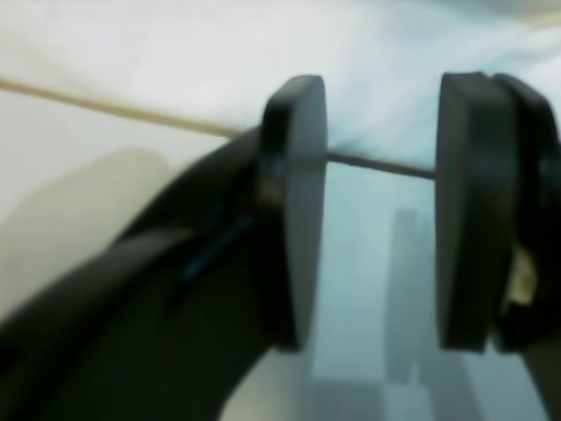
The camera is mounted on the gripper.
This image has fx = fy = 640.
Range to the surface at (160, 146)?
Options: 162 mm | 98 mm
162 mm
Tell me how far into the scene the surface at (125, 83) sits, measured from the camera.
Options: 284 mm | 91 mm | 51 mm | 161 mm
161 mm
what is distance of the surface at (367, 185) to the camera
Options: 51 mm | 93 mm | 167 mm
167 mm
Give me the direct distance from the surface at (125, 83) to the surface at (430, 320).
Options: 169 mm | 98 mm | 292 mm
98 mm
